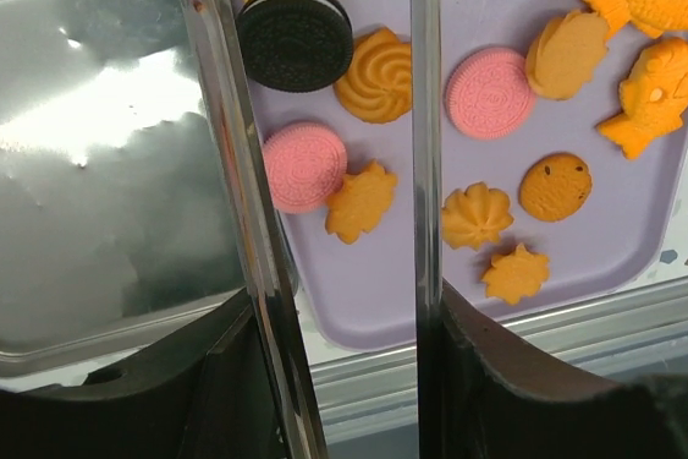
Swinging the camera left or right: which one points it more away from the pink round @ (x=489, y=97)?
left
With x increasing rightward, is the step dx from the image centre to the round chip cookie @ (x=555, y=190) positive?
yes
